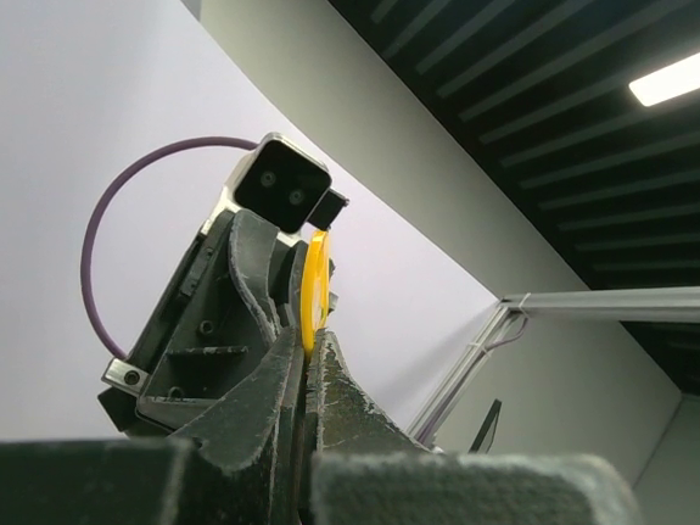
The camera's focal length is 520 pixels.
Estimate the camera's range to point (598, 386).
The depth of point (598, 386) is 2950 mm.
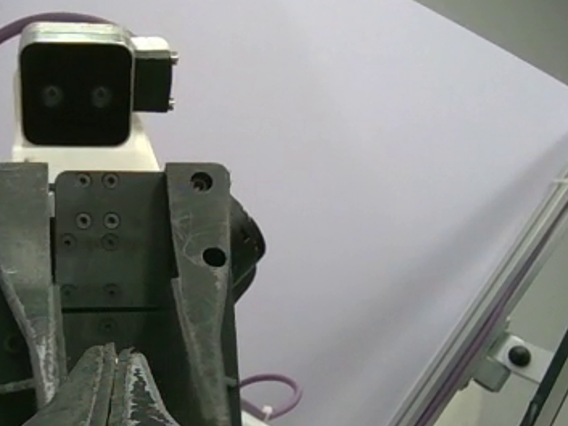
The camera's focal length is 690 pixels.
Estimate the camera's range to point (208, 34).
The depth of point (208, 34) is 809 mm.
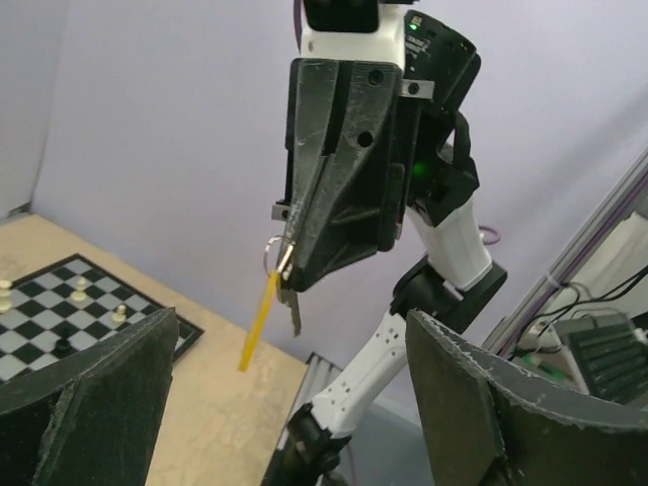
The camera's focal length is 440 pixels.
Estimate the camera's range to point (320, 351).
The depth of point (320, 351) is 973 mm.
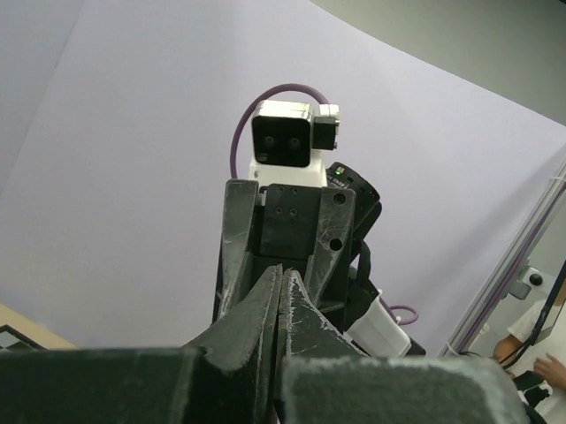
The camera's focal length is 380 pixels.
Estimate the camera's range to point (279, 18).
The depth of point (279, 18) is 794 mm.
